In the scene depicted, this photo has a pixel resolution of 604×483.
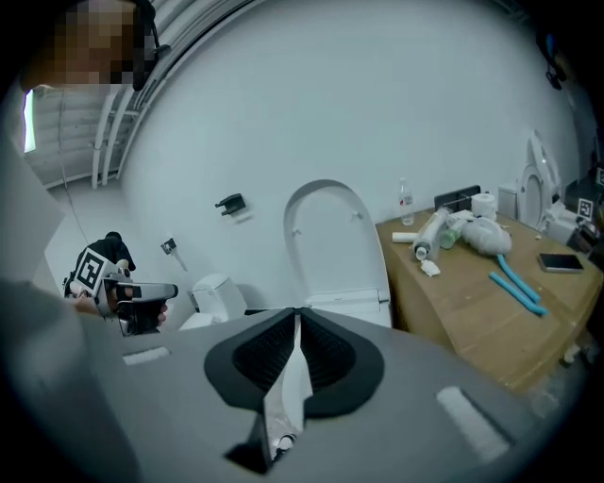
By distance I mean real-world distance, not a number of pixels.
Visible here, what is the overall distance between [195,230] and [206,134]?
80.1 cm

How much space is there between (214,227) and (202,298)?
0.58 metres

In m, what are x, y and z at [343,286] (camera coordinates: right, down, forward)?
(0.191, 0.205, 0.594)

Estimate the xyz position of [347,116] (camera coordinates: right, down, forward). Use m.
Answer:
(0.233, -0.609, 0.555)

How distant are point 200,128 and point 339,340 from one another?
1314 mm

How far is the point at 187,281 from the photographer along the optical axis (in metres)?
1.51

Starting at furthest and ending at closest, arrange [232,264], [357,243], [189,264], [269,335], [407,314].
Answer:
[189,264]
[232,264]
[357,243]
[407,314]
[269,335]

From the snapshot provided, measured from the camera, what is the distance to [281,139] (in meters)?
0.68

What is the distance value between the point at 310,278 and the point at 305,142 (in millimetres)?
689

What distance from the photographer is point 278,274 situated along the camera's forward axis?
105.1 cm

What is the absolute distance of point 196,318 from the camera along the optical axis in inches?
37.04

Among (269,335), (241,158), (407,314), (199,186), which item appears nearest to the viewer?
(269,335)

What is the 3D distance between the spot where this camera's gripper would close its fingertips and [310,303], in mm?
590

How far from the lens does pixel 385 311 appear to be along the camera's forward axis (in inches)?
18.25

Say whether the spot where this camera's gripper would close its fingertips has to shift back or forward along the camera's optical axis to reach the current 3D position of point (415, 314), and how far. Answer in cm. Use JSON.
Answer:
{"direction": "forward", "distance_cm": 19.9}

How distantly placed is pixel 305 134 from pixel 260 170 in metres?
0.33

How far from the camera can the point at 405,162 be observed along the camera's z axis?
56.6cm

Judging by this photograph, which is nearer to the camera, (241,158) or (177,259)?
(241,158)

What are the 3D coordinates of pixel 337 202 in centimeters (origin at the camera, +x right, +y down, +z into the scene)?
(14.0, -14.2, 52.1)

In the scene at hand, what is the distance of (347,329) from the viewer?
0.07m

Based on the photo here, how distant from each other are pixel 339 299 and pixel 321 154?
2.327 ft

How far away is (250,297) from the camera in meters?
1.25

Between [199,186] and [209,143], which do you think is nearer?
[209,143]

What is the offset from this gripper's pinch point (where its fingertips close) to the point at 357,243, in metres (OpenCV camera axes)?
(0.226, -0.037, 0.423)

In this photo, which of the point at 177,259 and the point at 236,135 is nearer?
the point at 236,135

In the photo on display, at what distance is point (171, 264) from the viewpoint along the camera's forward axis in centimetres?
149.5

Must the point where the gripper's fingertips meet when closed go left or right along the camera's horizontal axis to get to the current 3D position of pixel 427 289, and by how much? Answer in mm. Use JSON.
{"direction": "right", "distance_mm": 318}
